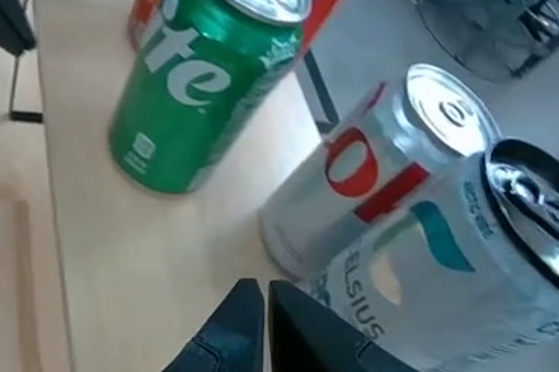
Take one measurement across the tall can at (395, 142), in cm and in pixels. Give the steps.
Physical size ≈ 12.7 cm
Edge pixels: (265, 240), (468, 89)
Size in the image = √((468 - 265)² + (240 - 89)²) = 253 px
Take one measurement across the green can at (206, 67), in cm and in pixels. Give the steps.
Physical size ≈ 5.9 cm
Edge pixels: (143, 37), (264, 95)
Size in the image = √((264 - 143)² + (95 - 37)²) = 134 px
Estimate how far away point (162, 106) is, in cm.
22.2
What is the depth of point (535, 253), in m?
0.119
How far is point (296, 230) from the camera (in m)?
0.261
